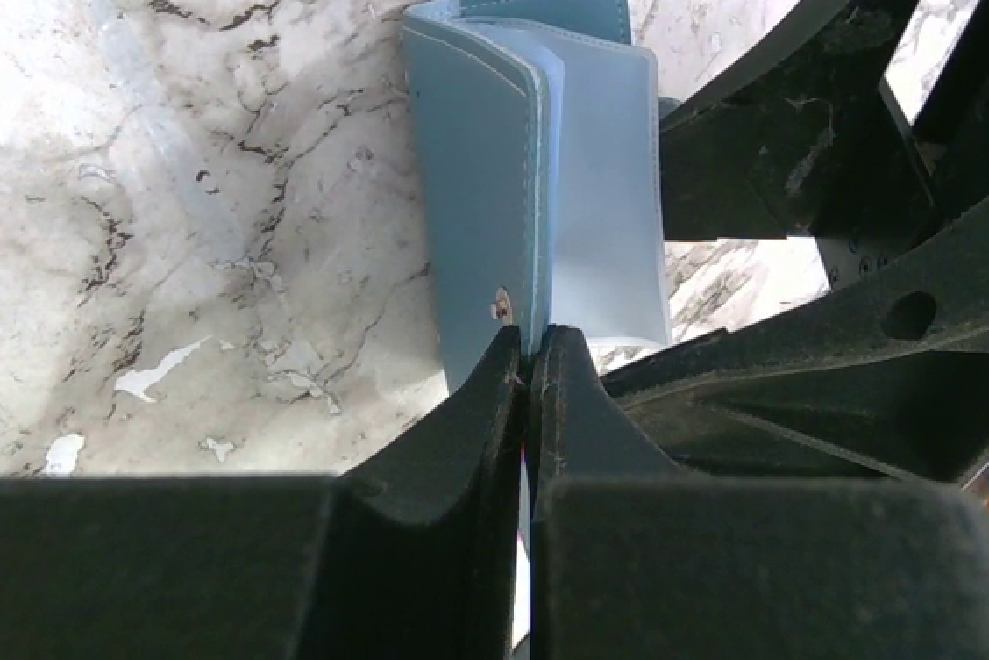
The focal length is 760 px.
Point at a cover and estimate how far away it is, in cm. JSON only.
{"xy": [486, 178], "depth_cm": 15.1}
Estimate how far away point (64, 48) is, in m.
0.138
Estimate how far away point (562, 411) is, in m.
0.097
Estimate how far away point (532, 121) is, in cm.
12.8
